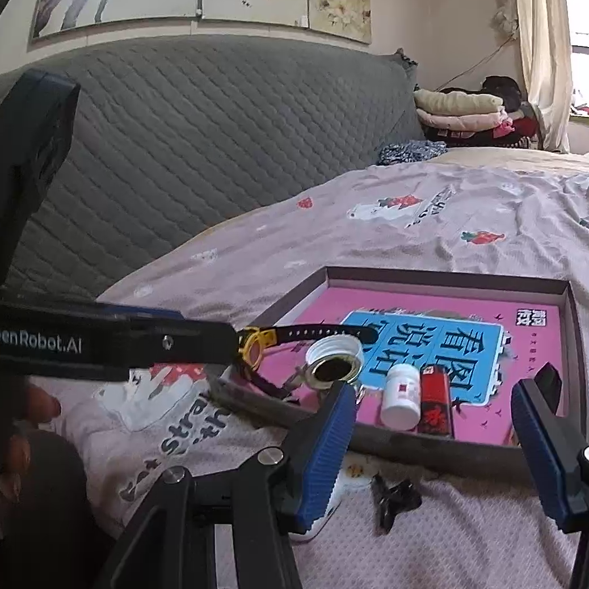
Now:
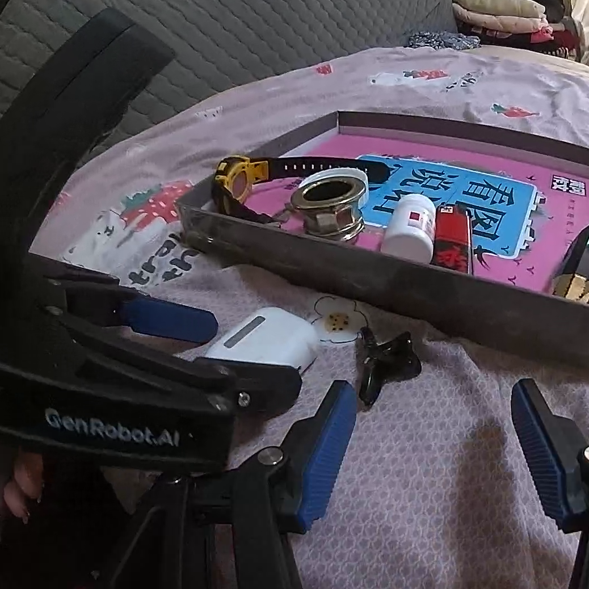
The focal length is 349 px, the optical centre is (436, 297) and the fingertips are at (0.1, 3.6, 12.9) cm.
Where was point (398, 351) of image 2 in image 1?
[404, 492]
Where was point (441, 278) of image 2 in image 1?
[428, 441]
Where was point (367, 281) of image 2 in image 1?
[373, 443]
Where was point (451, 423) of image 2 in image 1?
[448, 537]
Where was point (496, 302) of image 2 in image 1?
[468, 453]
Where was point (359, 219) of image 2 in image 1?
[360, 388]
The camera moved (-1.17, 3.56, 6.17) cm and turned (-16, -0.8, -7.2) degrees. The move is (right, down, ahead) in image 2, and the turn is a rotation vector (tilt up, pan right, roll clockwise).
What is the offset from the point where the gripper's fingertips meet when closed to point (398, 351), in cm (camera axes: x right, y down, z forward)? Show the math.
In image 1: (404, 492)
Lens distortion: too large to triangulate
Estimated depth ≈ 15.5 cm
Right of the camera = (x - centre x) · depth / focal length = (398 - 436) · 15.5 / 349 = -1.7 cm
Down from the camera = (y - centre y) · depth / focal length = (351 - 297) · 15.5 / 349 = 2.4 cm
From the fingertips = (right, down, depth) - fingertips = (-1.7, 2.4, 15.5) - (0.1, 3.6, 12.9) = (-1.8, -1.2, 2.6) cm
Between the fingers? no
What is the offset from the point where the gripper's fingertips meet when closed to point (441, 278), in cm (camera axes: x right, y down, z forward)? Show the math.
In image 1: (428, 441)
Lens distortion: too large to triangulate
Estimated depth ≈ 14.8 cm
Right of the camera = (x - centre x) · depth / focal length = (441 - 436) · 14.8 / 349 = 0.2 cm
Down from the camera = (y - centre y) · depth / focal length = (278 - 297) · 14.8 / 349 = -0.8 cm
From the fingertips = (right, down, depth) - fingertips = (0.2, -0.8, 14.8) - (0.1, 3.6, 12.9) = (0.1, -4.4, 1.9) cm
Between the fingers? no
